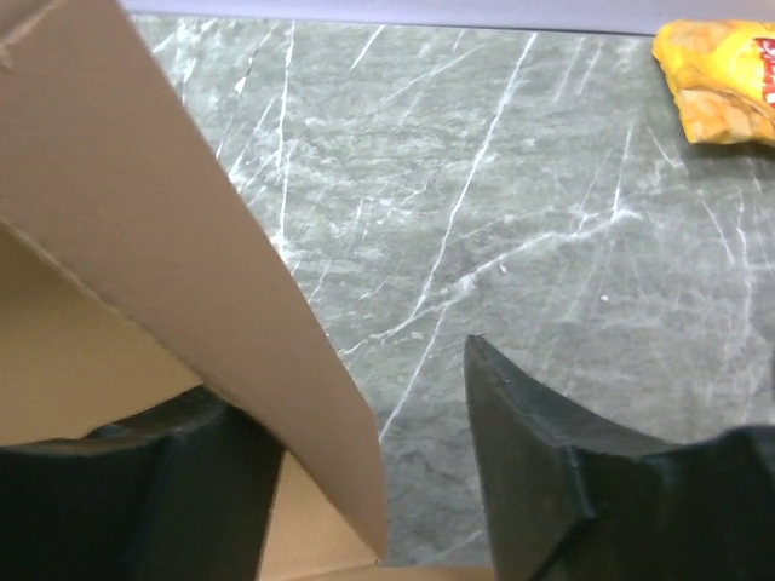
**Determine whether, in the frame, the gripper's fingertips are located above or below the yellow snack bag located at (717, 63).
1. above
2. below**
2. below

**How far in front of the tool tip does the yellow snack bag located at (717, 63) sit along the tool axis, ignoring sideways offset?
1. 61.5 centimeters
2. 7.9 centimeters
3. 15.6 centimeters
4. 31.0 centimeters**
4. 31.0 centimeters

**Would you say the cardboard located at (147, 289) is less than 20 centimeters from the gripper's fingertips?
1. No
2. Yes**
2. Yes

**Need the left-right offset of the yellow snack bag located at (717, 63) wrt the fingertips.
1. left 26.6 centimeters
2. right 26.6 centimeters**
2. right 26.6 centimeters

